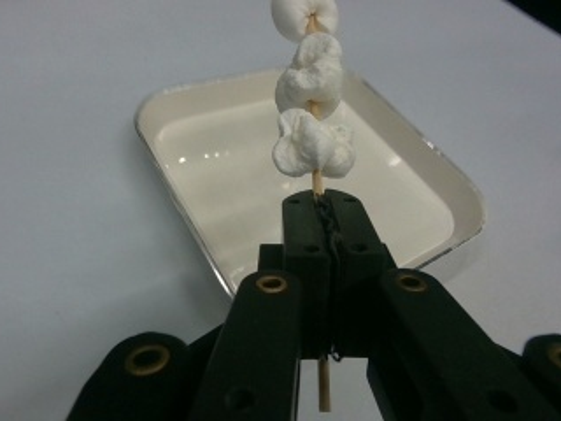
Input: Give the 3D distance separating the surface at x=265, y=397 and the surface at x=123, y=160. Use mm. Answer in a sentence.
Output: The direct distance between the surface at x=265, y=397 and the surface at x=123, y=160 works out to 178 mm.
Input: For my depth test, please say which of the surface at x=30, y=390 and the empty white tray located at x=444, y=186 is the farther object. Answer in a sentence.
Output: Of the pair the surface at x=30, y=390 and the empty white tray located at x=444, y=186, the one farther out is the empty white tray located at x=444, y=186.
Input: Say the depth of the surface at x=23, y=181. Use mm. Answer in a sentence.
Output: The surface at x=23, y=181 has a depth from the camera of 180 mm.
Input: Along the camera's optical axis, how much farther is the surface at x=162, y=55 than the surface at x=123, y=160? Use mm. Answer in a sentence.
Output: The front-to-back separation from the surface at x=123, y=160 back to the surface at x=162, y=55 is 63 mm.
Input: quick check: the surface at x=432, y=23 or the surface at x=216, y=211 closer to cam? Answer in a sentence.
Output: In the comparison between the surface at x=432, y=23 and the surface at x=216, y=211, the closer to the camera is the surface at x=216, y=211.
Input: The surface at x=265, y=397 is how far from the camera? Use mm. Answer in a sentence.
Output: The z-distance from the camera to the surface at x=265, y=397 is 48 mm.
